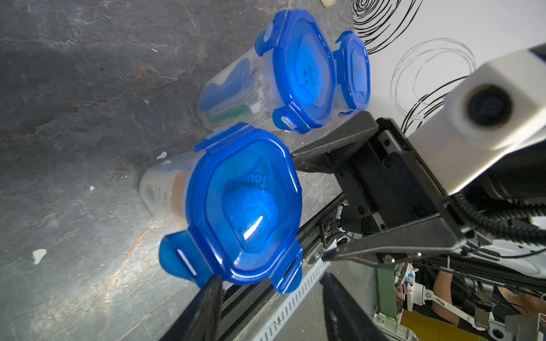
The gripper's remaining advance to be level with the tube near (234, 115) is 13.6 centimeters.
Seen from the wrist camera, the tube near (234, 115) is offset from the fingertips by 3.7 centimeters left.
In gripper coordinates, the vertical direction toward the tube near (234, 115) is up.
